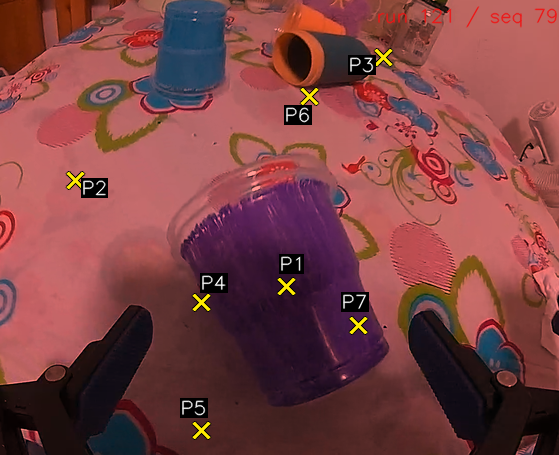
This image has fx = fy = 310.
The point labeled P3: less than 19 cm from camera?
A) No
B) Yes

A)

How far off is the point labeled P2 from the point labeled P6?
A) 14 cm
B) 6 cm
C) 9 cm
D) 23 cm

D)

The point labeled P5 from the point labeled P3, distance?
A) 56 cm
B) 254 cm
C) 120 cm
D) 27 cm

A)

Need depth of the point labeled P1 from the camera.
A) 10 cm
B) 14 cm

A)

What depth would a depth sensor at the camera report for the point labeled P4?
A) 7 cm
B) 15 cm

B)

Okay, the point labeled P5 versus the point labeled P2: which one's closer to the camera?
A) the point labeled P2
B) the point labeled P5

B)

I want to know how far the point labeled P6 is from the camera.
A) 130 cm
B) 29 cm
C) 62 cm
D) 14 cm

B)

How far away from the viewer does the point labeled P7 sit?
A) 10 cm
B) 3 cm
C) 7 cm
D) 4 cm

A)

